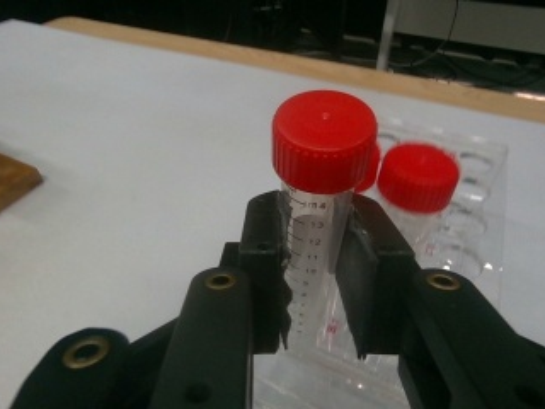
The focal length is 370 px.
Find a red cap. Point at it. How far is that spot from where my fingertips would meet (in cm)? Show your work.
Where the fingertips would meet: pixel (302, 225), depth ≈ 11.2 cm
Red cap: pixel (326, 123), depth ≈ 6.0 cm
Ahead = object depth - fingertip depth = 6.0 - 11.2 = -5.2 cm
Right of the fingertips ≈ 0.0 cm
Down from the fingertips ≈ -1.9 cm
Total distance = √(ahead² + right² + down²) = √((-5.2)² + 0.0² + (-1.9)²) = 5.5 cm
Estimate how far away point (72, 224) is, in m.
0.263
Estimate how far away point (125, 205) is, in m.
0.276
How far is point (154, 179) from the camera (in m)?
0.297
